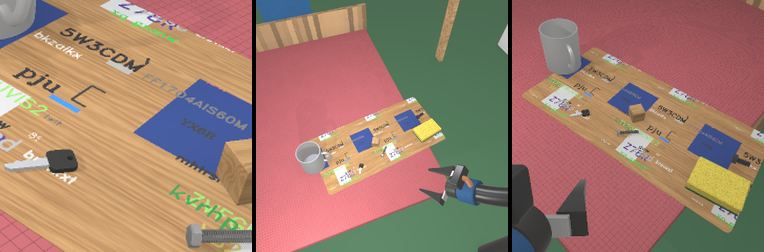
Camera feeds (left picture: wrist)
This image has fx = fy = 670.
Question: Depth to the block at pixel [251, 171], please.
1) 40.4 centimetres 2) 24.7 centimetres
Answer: 1

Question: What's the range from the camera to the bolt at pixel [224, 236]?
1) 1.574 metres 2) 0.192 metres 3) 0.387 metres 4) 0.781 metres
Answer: 3

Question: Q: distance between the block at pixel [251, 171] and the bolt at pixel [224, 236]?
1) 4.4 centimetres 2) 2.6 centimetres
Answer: 1

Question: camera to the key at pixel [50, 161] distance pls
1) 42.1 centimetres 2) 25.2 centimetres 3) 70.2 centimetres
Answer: 1

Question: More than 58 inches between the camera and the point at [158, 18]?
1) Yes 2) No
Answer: 2

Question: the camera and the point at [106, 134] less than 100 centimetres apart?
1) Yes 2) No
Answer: 1

